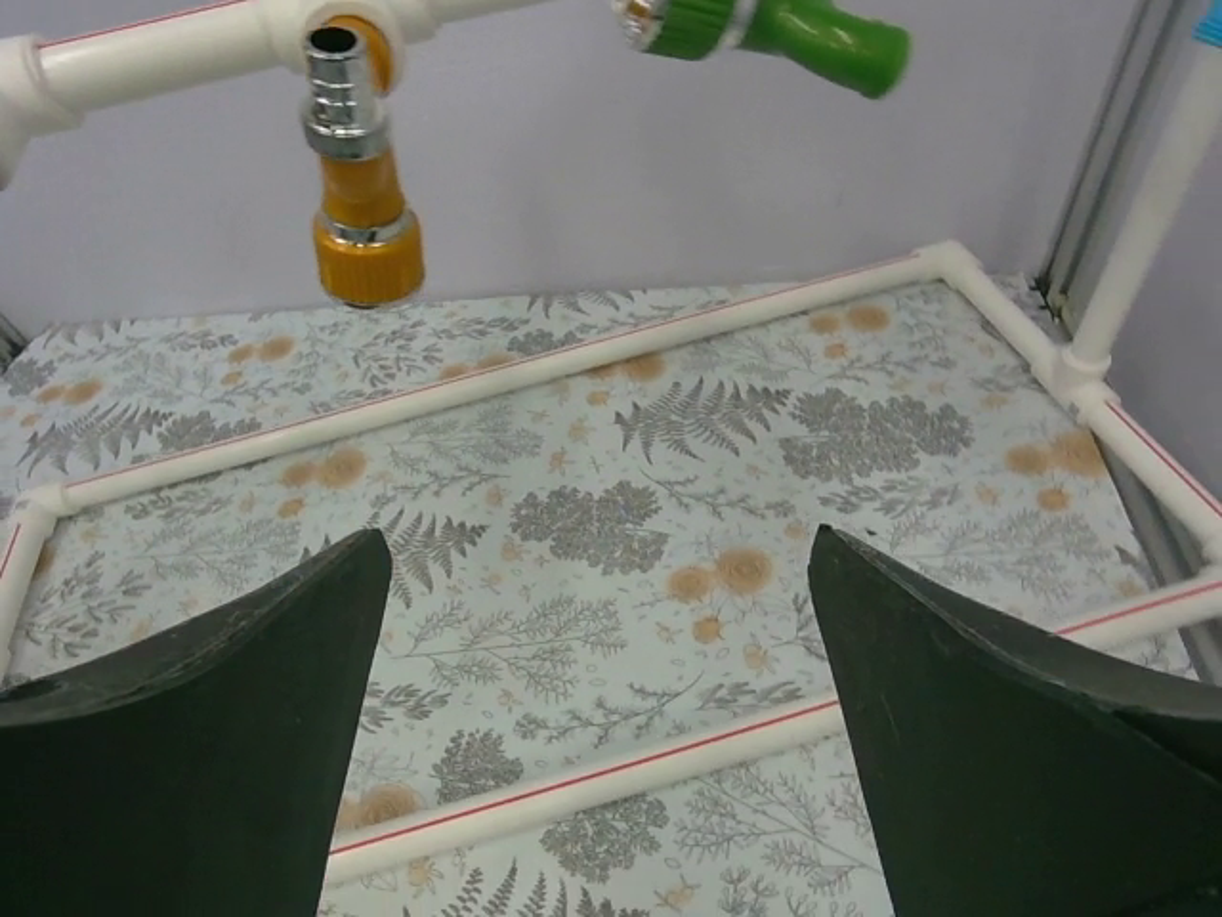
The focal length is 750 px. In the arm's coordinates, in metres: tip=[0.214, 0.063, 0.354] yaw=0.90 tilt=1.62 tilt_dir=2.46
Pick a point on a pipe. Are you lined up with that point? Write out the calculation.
Pipe: at (510, 810)
Where the gripper would land, going straight down: (699, 915)
Error right in the image ≈ -0.108 m
Error up in the image ≈ 0.059 m
Image right, in the arm's axes = (cos(yaw), sin(yaw)) = (cos(0.90), sin(0.90)) = (0.622, 0.783)
Image up, in the arm's axes = (-sin(yaw), cos(yaw)) = (-0.783, 0.622)
Move = error right * image right + error up * image up = -0.108 * (0.622, 0.783) + 0.059 * (-0.783, 0.622) = (-0.113, -0.048) m
Target = tip + move = (0.214, 0.063) + (-0.113, -0.048) = (0.101, 0.015) m
Length of the move = sqrt((-0.113)^2 + (-0.048)^2) = 0.123 m
Lined up (within 0.02 m)? 0.123 >= 0.02, so no
